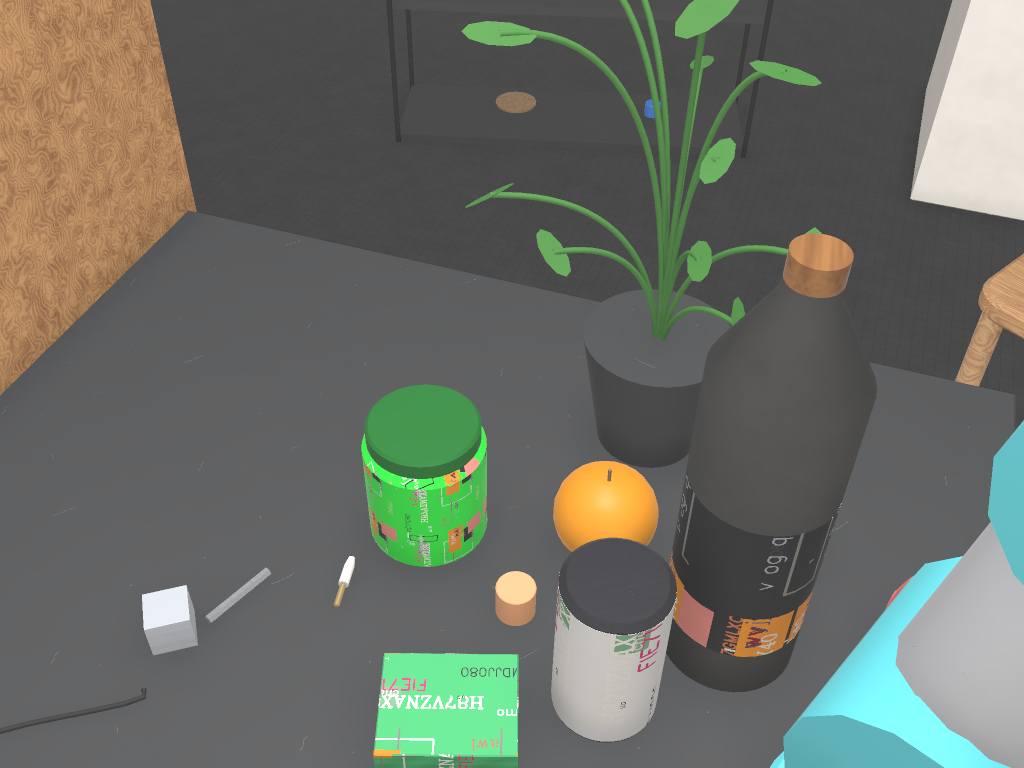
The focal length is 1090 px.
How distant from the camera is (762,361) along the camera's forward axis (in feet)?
1.749

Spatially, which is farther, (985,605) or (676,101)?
(676,101)

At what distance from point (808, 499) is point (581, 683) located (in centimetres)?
17.1

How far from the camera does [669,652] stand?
27.81 inches

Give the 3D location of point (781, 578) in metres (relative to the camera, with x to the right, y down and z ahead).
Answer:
(0.152, 0.109, 0.613)

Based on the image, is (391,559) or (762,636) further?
(391,559)

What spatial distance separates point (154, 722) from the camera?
671 millimetres

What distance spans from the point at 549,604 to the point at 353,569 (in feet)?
0.452

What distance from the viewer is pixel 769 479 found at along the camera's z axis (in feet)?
1.831

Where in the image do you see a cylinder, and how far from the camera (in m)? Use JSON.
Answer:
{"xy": [515, 598], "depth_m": 0.711}

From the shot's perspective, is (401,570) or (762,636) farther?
(401,570)

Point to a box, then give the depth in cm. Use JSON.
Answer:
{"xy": [447, 711], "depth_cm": 64.7}

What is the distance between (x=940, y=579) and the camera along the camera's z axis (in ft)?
1.705

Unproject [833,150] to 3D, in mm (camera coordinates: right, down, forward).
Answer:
(702, -510, 2376)

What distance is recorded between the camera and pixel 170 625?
691 mm

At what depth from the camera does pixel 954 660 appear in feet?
1.418

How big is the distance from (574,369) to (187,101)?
188.8 cm

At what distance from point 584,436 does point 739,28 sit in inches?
88.53

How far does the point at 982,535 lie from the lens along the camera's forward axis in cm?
42.9
